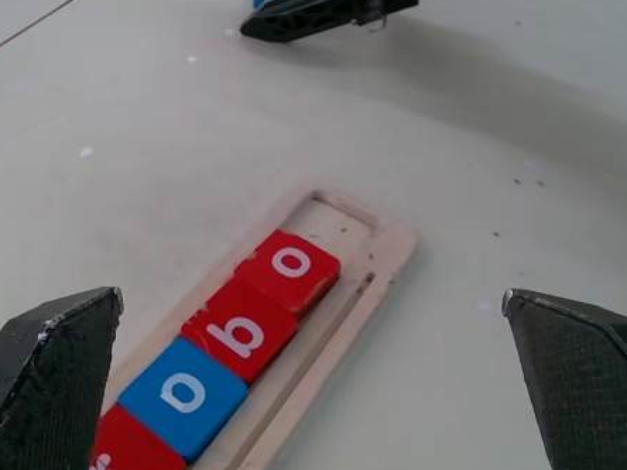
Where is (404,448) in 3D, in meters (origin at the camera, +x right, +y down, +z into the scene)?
(0.030, 0.071, 0.184)

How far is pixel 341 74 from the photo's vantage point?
32.0cm

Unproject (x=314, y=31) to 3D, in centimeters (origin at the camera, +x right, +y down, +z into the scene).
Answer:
(0.0, -11.6, 32.5)

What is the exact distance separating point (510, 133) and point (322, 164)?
104mm

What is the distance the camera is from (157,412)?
0.174 metres

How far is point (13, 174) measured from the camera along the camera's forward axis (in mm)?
244

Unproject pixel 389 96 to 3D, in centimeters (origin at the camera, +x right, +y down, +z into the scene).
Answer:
(4.0, -7.5, 31.2)

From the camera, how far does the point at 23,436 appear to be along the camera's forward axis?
2.44 inches

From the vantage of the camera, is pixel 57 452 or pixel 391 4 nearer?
pixel 57 452

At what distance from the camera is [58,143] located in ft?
0.856

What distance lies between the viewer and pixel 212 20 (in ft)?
1.131

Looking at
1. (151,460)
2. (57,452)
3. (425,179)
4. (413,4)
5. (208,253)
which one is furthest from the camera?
(413,4)

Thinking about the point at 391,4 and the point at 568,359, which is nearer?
the point at 568,359

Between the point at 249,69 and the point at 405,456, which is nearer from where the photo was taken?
the point at 405,456

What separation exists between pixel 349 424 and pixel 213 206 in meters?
0.112

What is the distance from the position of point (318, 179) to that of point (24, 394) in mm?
209

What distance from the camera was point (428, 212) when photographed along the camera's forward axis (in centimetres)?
25.9

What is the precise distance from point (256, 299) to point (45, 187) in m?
0.114

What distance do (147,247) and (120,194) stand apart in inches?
1.35

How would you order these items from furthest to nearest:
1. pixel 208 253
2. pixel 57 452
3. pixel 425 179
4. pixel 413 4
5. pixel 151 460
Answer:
pixel 413 4 > pixel 425 179 > pixel 208 253 > pixel 151 460 > pixel 57 452

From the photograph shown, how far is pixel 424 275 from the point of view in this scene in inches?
9.21

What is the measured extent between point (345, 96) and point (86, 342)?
9.72 inches

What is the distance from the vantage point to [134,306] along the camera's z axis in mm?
208
